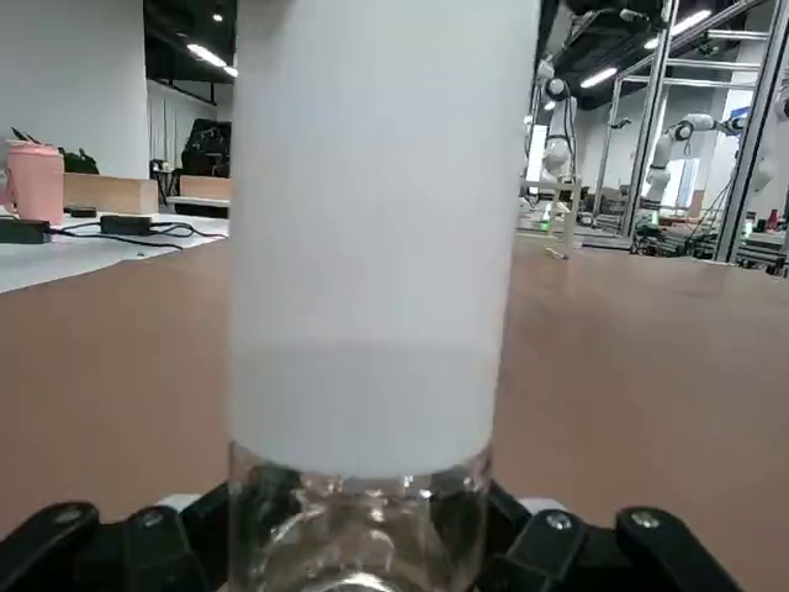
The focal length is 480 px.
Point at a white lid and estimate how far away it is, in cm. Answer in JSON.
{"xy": [376, 222], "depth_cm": 7.7}
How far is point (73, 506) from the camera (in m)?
0.097
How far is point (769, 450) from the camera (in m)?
0.268
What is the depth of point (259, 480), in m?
0.095
